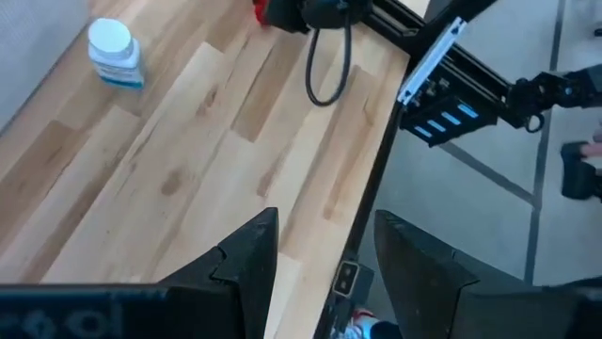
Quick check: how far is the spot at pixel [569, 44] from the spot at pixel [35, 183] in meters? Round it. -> Around 3.34 metres
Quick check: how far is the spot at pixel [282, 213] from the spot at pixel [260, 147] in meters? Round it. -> Around 0.10 metres
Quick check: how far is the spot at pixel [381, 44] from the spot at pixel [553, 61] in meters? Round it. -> Around 2.50 metres
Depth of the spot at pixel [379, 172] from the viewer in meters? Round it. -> Around 0.50 metres
